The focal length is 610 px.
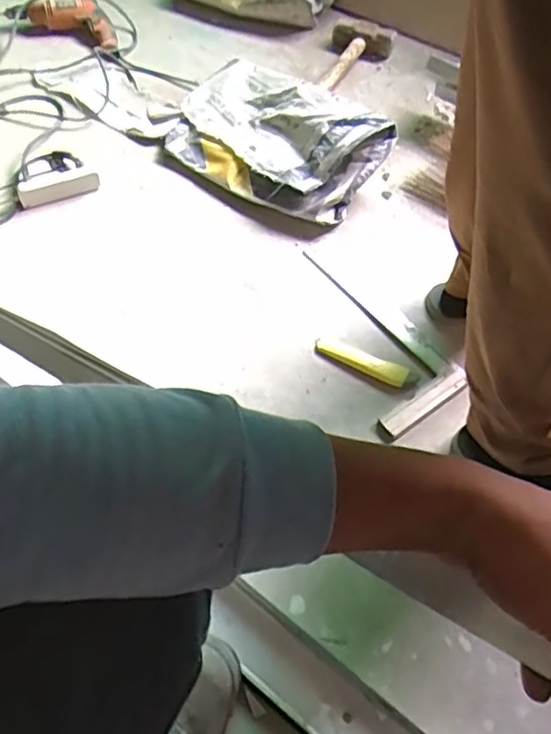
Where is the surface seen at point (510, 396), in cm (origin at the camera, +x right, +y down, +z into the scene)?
(25.7, 3.1, 68.6)

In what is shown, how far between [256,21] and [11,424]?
143.2cm

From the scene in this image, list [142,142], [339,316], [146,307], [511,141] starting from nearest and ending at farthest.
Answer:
[511,141]
[339,316]
[146,307]
[142,142]

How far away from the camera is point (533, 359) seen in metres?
0.627

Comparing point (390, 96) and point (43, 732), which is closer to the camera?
point (43, 732)

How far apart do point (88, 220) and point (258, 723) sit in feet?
2.726

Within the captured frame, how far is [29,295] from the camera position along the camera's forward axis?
110.5 centimetres

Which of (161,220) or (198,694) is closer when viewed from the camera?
(198,694)

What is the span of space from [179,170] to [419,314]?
525 mm

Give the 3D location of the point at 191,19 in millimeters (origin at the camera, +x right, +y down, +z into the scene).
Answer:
(-197, -818, 1378)

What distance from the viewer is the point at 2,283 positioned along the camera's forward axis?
1.092 m

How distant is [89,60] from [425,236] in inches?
33.74

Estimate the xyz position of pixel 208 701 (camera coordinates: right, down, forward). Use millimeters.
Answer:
(-67, 329, 630)

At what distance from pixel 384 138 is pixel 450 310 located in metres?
0.344

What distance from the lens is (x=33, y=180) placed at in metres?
1.067

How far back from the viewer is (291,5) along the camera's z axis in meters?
1.366

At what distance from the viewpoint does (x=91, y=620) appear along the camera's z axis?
33.0 cm

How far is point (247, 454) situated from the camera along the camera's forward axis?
0.266 m

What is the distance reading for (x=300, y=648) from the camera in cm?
72.2

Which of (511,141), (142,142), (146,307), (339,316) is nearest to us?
(511,141)

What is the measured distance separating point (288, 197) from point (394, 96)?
430 mm

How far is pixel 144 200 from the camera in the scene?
1.109 metres

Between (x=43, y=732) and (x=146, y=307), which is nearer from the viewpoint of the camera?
(x=43, y=732)
